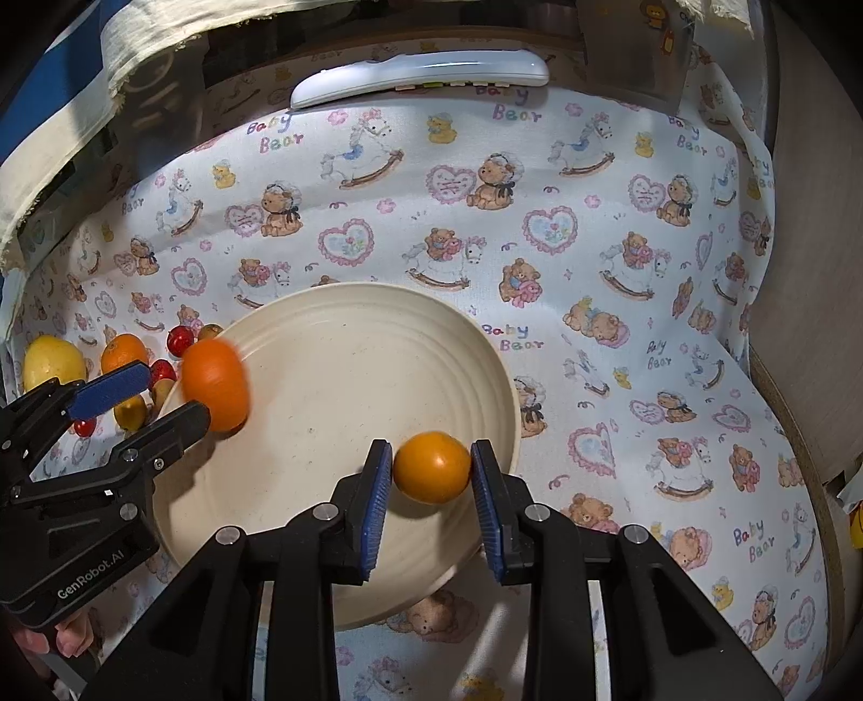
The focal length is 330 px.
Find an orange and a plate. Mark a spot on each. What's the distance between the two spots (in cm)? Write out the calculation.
Orange: at (432, 466), depth ≈ 10.4 cm
Plate: at (346, 363), depth ≈ 18.7 cm
Offset in the image plane ≈ 6.0 cm
Depth offset = 18.7 - 10.4 = 8.3 cm
Distance = √(offset in the image plane² + depth offset²) = √(6.0² + 8.3²) = 10.2 cm
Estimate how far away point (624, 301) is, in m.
0.20
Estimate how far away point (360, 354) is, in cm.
19.0
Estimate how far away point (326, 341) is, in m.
0.20
